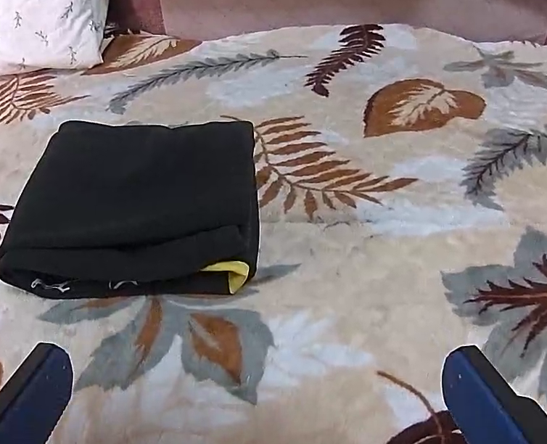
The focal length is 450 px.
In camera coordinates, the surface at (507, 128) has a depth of 0.42m.
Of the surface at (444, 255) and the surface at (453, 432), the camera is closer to the surface at (453, 432).
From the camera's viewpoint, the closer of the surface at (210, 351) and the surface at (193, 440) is the surface at (193, 440).
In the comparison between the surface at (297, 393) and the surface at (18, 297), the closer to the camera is the surface at (297, 393).
